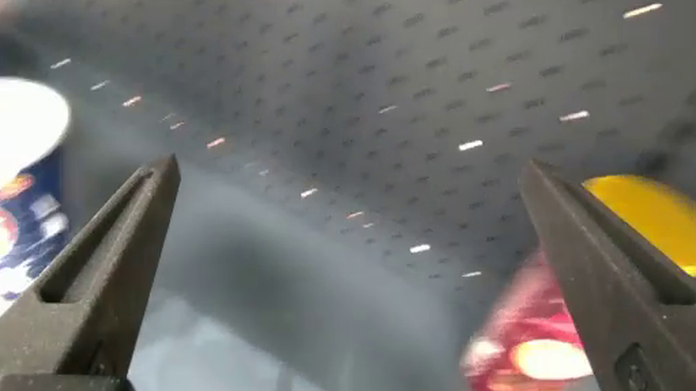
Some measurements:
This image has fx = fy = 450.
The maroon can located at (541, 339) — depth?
32.4 cm.
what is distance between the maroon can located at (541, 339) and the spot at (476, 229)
11.5 cm.
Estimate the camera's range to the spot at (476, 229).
41.1 cm.
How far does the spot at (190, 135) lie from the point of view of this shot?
51.1 cm.
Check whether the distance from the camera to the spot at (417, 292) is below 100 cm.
Yep.
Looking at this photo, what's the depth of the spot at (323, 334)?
41.0 cm.
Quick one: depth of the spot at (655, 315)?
8.0 cm.
